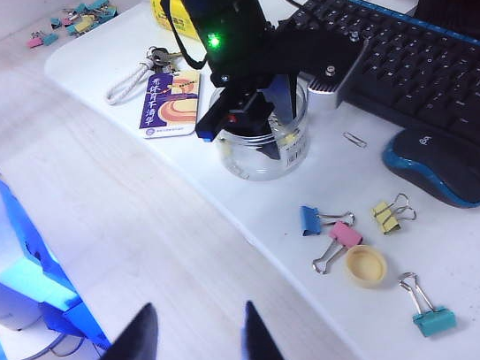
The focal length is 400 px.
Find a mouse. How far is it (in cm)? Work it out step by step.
Pixel: (434, 161)
Opposite edges: (426, 191), (456, 140)
Size in the image = sqrt((456 - 426)**2 + (191 - 140)**2) = 59 px
Actual size ~ 5.4 cm
Depth = focal length * actual size / size in the image = 400 * 5.4 / 59 = 36.6 cm
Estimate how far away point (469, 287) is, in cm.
31.8
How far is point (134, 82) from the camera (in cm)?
53.6
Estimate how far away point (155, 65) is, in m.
0.543
